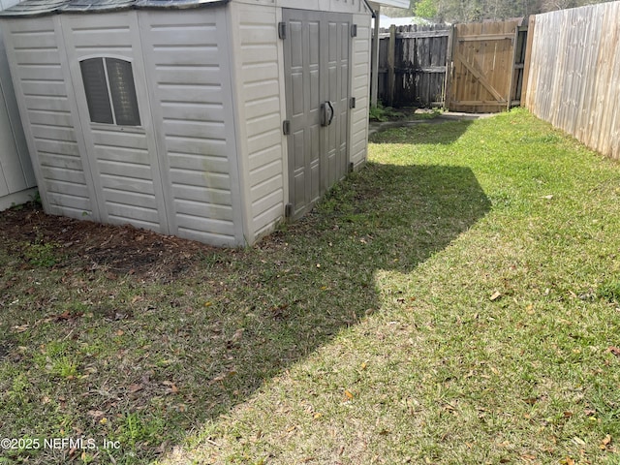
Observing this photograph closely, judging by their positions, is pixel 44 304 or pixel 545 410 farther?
pixel 44 304

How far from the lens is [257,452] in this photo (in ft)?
7.52

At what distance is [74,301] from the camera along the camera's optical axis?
11.8 ft

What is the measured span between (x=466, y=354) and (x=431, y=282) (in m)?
0.91

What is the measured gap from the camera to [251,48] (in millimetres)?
3863

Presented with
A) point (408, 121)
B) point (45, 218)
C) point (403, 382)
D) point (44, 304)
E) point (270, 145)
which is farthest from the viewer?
point (408, 121)

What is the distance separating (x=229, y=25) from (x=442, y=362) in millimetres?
2829

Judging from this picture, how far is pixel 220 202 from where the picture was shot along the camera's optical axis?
4203 mm

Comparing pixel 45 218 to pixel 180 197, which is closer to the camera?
pixel 180 197

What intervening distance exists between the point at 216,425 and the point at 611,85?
6.72 m

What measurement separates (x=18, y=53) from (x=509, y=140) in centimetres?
709

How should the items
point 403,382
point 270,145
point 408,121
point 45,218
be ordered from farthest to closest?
point 408,121 > point 45,218 > point 270,145 > point 403,382

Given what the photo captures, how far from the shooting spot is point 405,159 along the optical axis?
7.42 m

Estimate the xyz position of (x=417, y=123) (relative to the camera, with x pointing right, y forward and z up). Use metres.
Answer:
(2.37, 10.47, 2.41)

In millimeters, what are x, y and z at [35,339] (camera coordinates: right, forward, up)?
(-1832, 3156, -714)

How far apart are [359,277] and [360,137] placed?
11.3 feet

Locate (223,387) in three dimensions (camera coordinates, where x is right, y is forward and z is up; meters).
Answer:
(-0.50, 2.71, -0.89)

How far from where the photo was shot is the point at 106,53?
4137mm

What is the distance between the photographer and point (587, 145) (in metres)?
7.14

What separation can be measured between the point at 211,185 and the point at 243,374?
1.91 meters

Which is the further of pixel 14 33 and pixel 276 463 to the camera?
pixel 14 33

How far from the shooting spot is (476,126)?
9625mm

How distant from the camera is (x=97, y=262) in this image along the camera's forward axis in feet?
13.8
